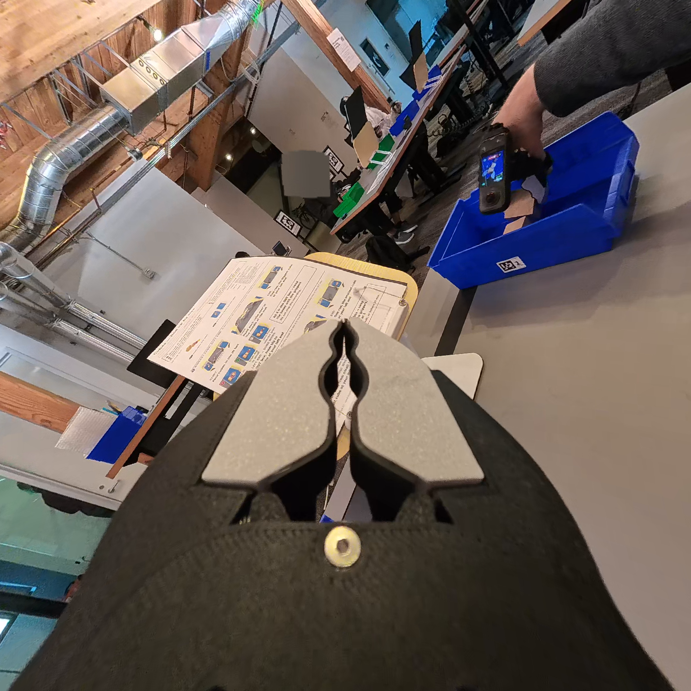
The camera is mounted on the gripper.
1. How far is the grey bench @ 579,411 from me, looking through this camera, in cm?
34.3 centimeters from the camera.
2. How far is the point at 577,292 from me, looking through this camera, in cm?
43.1 centimeters from the camera.
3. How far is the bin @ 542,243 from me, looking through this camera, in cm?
45.8 centimeters from the camera.
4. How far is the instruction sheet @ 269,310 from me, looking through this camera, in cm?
50.8 centimeters from the camera.
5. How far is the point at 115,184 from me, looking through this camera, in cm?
371.9 centimeters from the camera.
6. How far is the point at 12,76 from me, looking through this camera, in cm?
205.1 centimeters from the camera.
